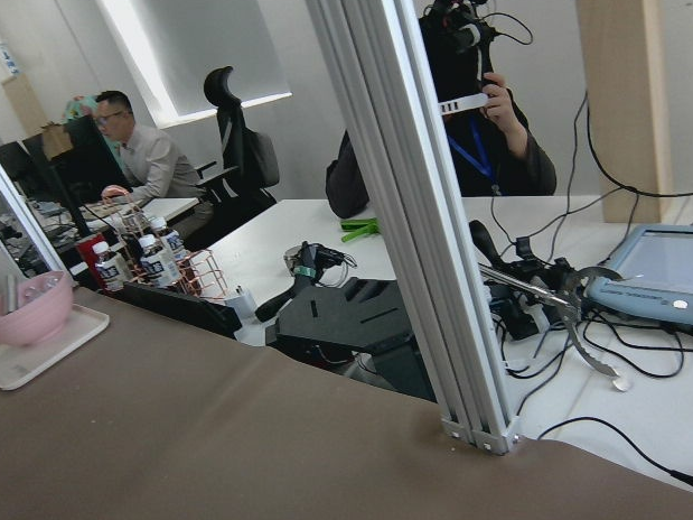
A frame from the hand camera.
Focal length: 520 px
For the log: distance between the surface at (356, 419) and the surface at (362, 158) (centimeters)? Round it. roughly 29 centimetres
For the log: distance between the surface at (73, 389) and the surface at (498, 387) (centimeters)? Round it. roughly 64 centimetres
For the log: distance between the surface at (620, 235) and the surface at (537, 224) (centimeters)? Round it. roughly 15 centimetres
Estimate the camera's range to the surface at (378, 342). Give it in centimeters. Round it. roughly 61 centimetres
